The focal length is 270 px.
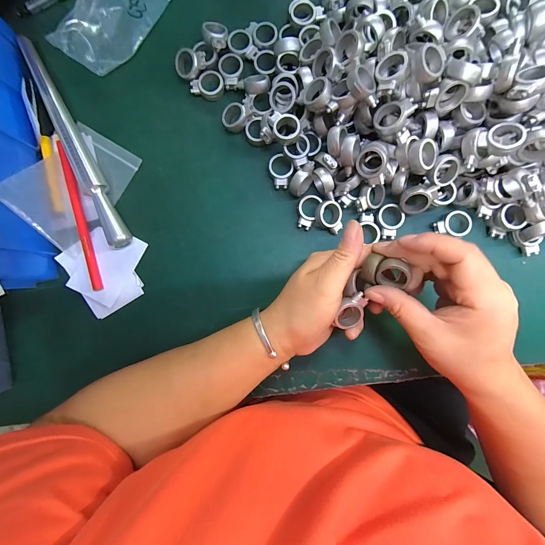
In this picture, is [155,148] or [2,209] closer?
[2,209]

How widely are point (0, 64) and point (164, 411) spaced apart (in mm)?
349

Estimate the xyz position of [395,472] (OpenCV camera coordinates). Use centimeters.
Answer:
(8.6, 14.0, 18.7)

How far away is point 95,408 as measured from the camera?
20.2cm

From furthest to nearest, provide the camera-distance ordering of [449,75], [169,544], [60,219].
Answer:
1. [60,219]
2. [449,75]
3. [169,544]

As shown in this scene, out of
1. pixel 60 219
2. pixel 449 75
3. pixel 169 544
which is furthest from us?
pixel 60 219

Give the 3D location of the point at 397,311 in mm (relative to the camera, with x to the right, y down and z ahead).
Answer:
(96, 30, 206)

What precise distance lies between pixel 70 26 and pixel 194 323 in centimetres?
32.4

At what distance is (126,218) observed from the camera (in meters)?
0.27

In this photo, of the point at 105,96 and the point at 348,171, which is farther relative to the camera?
the point at 105,96

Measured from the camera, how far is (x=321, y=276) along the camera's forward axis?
195 mm

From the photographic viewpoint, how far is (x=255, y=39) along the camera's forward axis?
0.28m

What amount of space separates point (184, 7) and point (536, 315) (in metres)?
0.48

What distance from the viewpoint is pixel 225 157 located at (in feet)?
0.91

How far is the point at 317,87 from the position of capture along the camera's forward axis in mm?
240

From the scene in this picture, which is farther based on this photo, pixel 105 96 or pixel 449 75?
pixel 105 96

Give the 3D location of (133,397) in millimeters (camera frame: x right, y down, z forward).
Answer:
(-105, 95, 203)

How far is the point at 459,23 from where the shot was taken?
0.793ft

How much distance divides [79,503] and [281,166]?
0.28 m

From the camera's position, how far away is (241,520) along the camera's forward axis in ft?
0.45

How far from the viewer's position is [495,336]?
171mm

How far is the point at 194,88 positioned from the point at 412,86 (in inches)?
8.10

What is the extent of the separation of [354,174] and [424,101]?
78 millimetres
